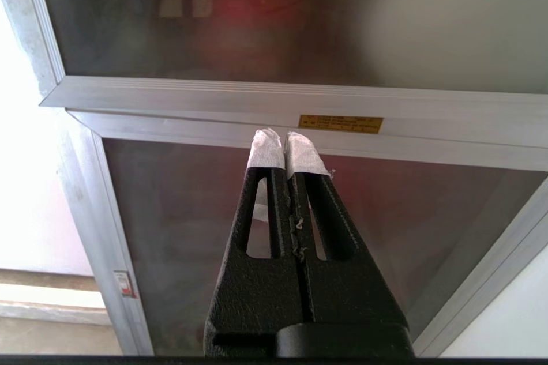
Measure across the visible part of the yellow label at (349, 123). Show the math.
Actual size ≈ 8.9 cm
Opposite edges: (299, 122), (381, 125)
Size in the image = sqrt((381 - 299)^2 + (125 - 122)^2) = 82 px
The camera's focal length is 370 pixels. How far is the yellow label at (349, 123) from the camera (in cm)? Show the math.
Depth = focal length * actual size / size in the image = 370 * 8.9 / 82 = 40.2 cm
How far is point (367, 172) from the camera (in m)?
0.45
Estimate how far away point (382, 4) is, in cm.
34.5
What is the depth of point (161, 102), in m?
0.40
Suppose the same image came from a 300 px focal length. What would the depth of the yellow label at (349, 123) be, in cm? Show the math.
Depth = focal length * actual size / size in the image = 300 * 8.9 / 82 = 32.6 cm
